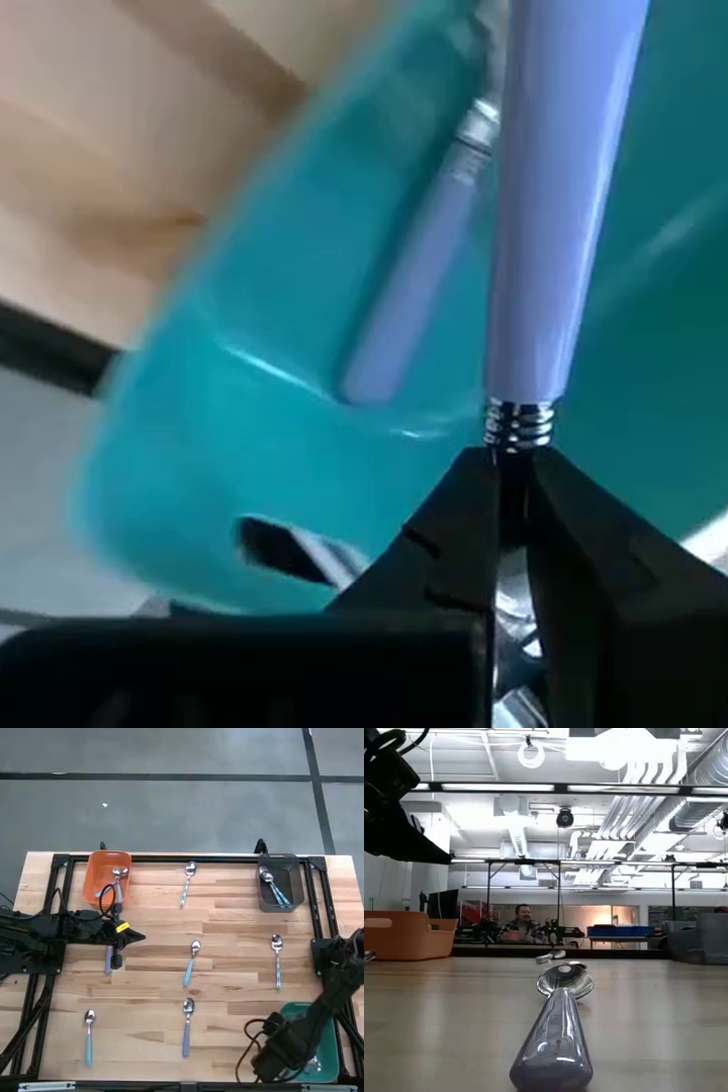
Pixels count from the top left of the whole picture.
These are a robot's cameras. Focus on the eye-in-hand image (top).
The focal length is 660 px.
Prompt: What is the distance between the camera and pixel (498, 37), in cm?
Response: about 15.7cm

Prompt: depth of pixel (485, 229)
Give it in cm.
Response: about 19.2cm

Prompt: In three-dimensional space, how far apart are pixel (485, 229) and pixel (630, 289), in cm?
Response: about 6.1cm

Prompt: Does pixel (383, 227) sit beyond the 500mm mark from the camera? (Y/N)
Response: N

